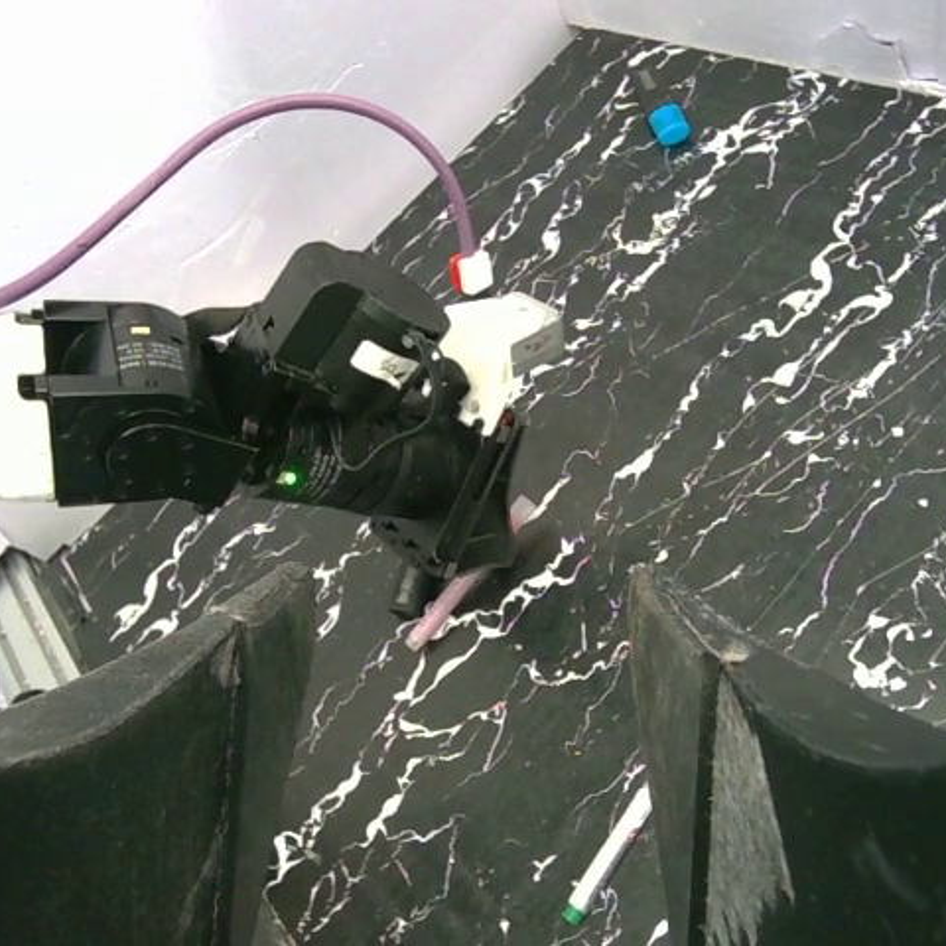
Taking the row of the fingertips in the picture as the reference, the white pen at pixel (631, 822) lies below it.
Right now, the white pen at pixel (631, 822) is 331 millimeters from the gripper tips.
